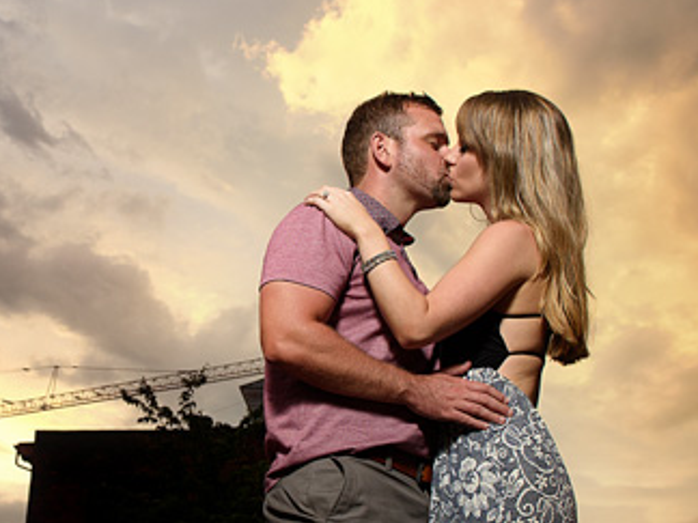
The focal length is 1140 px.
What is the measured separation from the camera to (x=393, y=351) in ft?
9.97

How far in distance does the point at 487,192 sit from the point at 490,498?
927 mm

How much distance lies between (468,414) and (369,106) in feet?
3.65

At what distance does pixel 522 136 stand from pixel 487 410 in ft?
2.79

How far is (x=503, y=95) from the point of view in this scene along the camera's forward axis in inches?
133

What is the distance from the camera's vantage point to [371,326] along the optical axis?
9.93ft

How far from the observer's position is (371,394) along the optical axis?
2764 millimetres

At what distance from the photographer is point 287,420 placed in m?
2.92

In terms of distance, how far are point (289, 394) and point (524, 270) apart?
68 cm

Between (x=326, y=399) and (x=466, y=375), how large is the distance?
392mm

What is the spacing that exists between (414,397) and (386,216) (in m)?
0.67

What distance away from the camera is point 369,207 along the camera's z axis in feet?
10.6

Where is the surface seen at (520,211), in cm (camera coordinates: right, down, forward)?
(44, -13, 319)

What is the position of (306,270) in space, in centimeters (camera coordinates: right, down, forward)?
(-11, 2, 296)

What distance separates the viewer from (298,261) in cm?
298

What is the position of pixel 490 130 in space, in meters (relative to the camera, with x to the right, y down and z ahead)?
(0.38, -0.36, 3.31)

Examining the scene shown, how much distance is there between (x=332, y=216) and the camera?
9.90ft

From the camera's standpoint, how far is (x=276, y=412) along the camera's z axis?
117 inches
